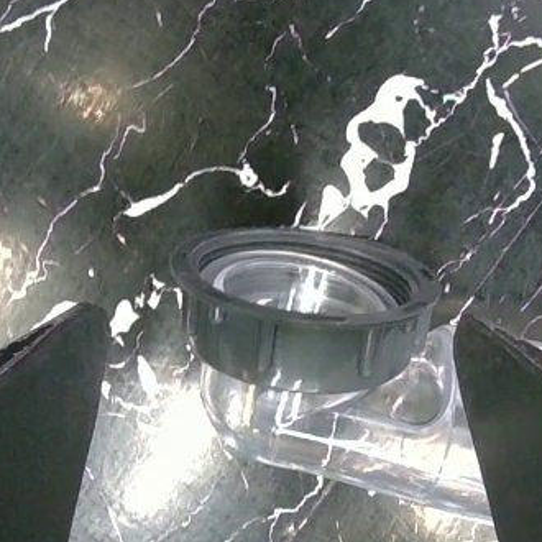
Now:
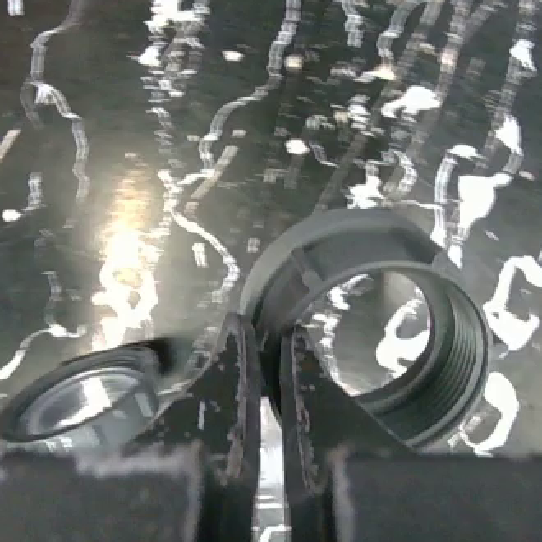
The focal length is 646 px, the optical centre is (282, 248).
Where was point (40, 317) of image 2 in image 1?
[230, 149]
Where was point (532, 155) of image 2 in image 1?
out of view
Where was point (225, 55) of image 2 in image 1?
out of view
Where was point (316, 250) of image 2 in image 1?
moved
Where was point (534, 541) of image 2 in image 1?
on the gripper
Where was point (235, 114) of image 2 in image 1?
out of view
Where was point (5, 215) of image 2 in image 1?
out of view
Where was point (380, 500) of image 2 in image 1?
on the gripper
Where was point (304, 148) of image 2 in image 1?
out of view
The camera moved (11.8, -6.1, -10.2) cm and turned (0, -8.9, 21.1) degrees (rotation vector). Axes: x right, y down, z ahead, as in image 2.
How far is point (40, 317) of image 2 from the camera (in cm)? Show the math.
Match in image 1: (230, 149)
Lens distortion: small
Corrected for the turn = (230, 149) rotated by (0, 8.9, -21.1) degrees = (296, 156)
Parallax in x = 296 - 40 = 256 px
Pixels from centre = 296 - 282 = 14 px
Depth = (focal length * move right - pixels from centre * move ahead) / parallax = (646 * 11.8 - 14 * (-10.2)) / 256 = (7622.8 - (-142.8)) / 256 = 7765.6 / 256 = 30.3 cm
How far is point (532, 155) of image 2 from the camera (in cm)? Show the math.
Match in image 1: out of view, so can't triangulate
Depth: about 27.4 cm
